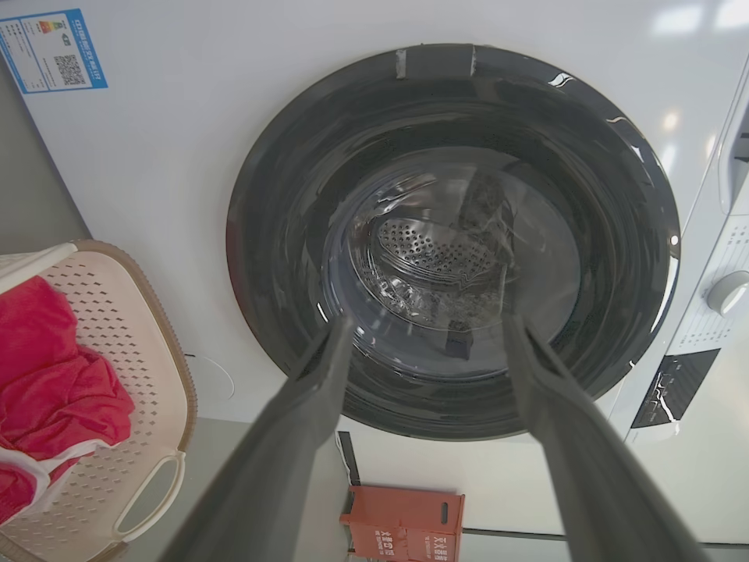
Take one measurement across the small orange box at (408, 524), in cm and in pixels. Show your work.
Physical span: about 45.4 cm
Endpoints: (341, 519), (461, 529)
Apparent span = sqrt((461 - 341)^2 + (529 - 519)^2) = 120 px
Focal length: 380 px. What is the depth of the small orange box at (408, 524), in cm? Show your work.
Depth = focal length * physical span / apparent span = 380 * 45.4 / 120 = 143.8 cm
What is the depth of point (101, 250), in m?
0.376
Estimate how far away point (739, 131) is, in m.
0.337
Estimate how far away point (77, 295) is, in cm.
42.6
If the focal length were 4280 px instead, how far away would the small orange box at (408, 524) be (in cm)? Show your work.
Depth = focal length * physical span / apparent span = 4280 * 45.4 / 120 = 1619.3 cm
